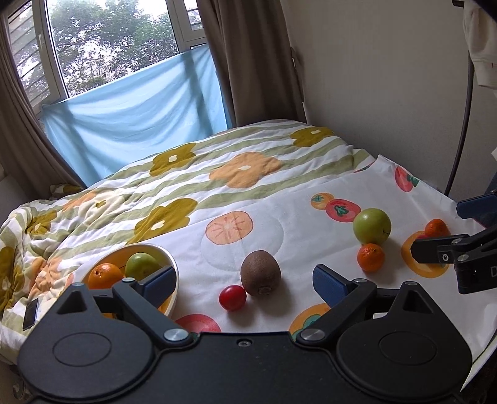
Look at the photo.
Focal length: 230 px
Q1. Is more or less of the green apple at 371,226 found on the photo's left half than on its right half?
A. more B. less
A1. B

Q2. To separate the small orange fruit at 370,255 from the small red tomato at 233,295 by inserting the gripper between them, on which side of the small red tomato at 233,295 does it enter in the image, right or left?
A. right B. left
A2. A

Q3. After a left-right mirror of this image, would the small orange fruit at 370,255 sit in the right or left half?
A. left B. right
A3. A

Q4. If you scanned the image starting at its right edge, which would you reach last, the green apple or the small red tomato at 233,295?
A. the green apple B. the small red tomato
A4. B

